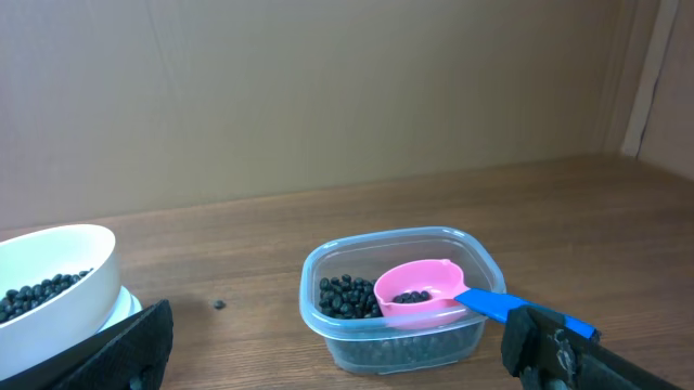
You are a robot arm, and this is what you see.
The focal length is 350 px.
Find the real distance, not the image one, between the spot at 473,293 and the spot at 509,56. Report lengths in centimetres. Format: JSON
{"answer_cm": 46.0}

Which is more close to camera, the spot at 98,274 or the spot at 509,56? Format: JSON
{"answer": "spot at 98,274"}

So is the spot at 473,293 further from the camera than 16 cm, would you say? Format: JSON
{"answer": true}

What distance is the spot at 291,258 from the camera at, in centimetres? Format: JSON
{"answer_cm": 45.2}

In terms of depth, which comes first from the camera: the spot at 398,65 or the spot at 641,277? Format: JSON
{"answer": "spot at 641,277"}

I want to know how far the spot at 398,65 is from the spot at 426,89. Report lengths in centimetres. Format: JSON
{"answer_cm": 6.2}

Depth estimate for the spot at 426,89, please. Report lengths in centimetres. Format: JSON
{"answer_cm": 57.4}

